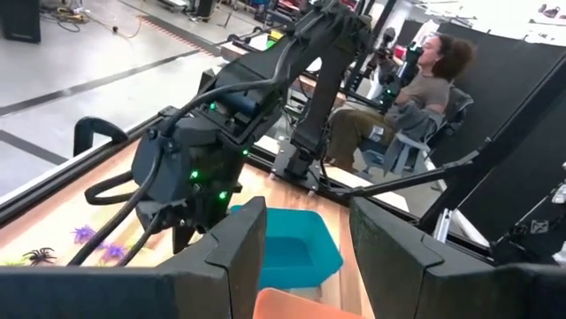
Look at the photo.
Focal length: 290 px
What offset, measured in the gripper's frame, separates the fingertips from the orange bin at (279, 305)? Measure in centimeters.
left by 1.8, down by 25.8 and forward by 19.9
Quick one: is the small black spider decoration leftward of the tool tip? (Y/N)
Y
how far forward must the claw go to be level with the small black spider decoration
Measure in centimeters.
20.8
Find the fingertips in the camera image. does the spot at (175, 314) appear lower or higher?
lower
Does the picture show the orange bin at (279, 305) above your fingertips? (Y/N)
N
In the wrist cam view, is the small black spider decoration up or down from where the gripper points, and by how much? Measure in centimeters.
down by 18.7
